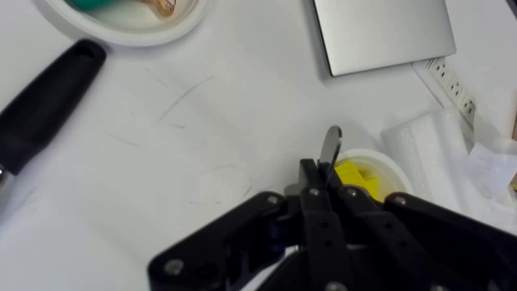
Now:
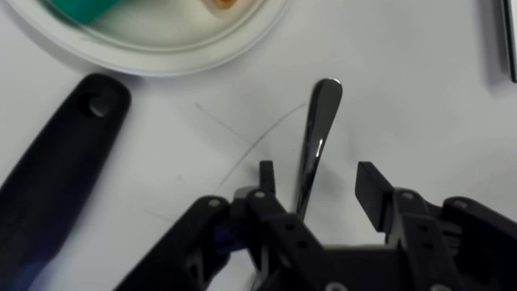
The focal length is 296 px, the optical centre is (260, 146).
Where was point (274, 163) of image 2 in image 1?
[194, 110]
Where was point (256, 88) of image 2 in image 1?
[183, 63]
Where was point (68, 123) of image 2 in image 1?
[67, 62]
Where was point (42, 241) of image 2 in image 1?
[41, 130]
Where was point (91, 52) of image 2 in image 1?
[86, 25]
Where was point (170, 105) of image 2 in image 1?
[129, 66]
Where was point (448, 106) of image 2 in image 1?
[299, 89]
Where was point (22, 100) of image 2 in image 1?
[33, 51]
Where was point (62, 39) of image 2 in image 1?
[70, 16]
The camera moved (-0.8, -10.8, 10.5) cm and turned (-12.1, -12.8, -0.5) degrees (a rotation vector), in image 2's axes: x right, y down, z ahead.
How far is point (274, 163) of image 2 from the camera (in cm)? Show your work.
In image 1: (194, 110)
Lens distortion: small
With the camera's turn undone = (194, 110) rotated by (12.1, 12.8, 0.5) degrees = (260, 45)
Disparity in y = 45 - 163 = -118 px
Pixels from centre = 45 - 146 = -101 px
Depth = (focal length * move down - pixels from centre * move ahead) / disparity = (296 * (-10.8) - (-101) * 10.5) / (-118) = (-3196.8 - (-1060.5)) / (-118) = -2136.3 / (-118) = 18.1 cm
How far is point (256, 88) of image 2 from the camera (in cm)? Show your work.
In image 1: (183, 63)
Lens distortion: small
With the camera's turn undone = (183, 63) rotated by (12.1, 12.8, 0.5) degrees = (248, -6)
Disparity in y = -6 - 88 = -94 px
Pixels from centre = -6 - 146 = -152 px
Depth = (focal length * move down - pixels from centre * move ahead) / disparity = (296 * (-10.8) - (-152) * 10.5) / (-94) = (-3196.8 - (-1596)) / (-94) = -1600.8 / (-94) = 17.0 cm
